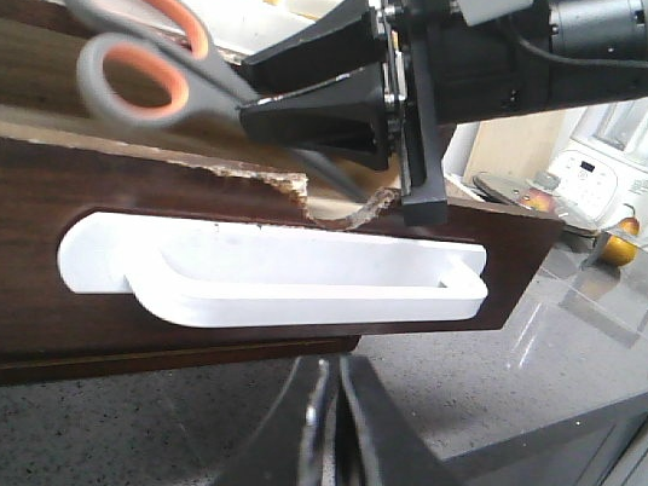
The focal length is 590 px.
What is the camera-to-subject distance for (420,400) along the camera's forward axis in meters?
0.481

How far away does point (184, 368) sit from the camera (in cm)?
41.1

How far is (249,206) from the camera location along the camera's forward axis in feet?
0.727

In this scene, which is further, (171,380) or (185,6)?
(171,380)

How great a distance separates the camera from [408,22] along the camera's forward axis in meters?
0.265

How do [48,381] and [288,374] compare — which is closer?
[48,381]

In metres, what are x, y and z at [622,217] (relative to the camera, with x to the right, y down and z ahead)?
(0.637, -0.056, 1.270)

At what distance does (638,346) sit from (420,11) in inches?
26.38

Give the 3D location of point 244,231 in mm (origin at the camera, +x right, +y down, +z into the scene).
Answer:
(-29, -4, 220)

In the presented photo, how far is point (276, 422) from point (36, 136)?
0.418ft

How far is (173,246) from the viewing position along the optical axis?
0.679 feet

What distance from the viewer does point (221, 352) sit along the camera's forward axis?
16.82 inches

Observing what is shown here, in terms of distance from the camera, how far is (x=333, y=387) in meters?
0.097

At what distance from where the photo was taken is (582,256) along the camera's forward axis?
1.076 meters

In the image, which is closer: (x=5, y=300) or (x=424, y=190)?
(x=5, y=300)

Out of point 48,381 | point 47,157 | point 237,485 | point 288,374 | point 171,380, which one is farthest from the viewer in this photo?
point 288,374

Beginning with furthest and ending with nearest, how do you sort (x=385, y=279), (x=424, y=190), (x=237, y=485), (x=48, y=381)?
(x=48, y=381) → (x=385, y=279) → (x=424, y=190) → (x=237, y=485)

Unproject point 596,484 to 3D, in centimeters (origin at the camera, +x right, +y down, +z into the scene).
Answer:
(37.8, 33.4, 83.4)

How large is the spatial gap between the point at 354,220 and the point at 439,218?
0.036 metres

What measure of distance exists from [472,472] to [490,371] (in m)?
0.134

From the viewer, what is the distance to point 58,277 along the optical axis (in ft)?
0.645

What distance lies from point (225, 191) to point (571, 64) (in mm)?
157

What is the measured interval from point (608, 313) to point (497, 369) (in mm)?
358
